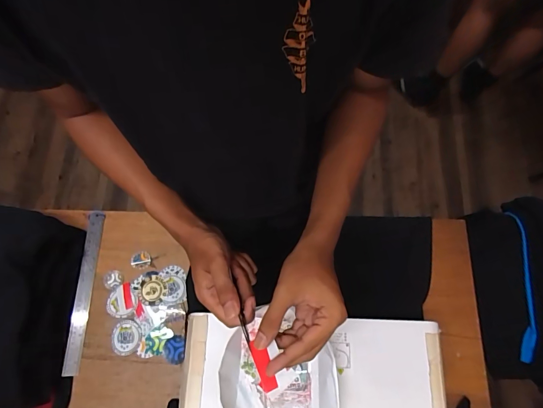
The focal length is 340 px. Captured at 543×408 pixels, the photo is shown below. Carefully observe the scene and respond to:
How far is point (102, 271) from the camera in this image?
72.7 centimetres

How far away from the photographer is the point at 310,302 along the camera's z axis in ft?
1.193

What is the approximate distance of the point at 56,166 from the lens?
1.656 metres

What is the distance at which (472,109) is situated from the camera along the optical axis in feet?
5.631

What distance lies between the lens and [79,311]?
0.692 meters

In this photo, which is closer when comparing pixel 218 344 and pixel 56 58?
pixel 56 58

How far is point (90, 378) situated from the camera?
2.192 ft

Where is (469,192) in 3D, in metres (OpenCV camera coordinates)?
(0.934, -0.054, 1.605)

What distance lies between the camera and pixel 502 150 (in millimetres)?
1590

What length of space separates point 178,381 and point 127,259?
0.269 metres

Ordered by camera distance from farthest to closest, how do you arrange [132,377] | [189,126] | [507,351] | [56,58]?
[507,351] > [132,377] > [189,126] > [56,58]

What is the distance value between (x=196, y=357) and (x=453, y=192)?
1.467m

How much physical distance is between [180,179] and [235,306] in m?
0.192

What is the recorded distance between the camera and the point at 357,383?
1.709ft

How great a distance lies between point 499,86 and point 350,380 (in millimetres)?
1645

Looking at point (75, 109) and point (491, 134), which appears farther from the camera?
point (491, 134)

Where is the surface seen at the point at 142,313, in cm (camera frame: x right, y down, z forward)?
(-26.5, 22.5, 69.7)

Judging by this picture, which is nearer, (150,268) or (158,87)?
(158,87)

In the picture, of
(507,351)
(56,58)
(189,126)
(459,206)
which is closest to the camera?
(56,58)

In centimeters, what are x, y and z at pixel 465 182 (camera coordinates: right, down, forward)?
(92.8, -10.4, 162.5)

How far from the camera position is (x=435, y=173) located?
5.315 ft

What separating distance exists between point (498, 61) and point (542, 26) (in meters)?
0.181

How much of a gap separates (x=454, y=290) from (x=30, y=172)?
1838 millimetres
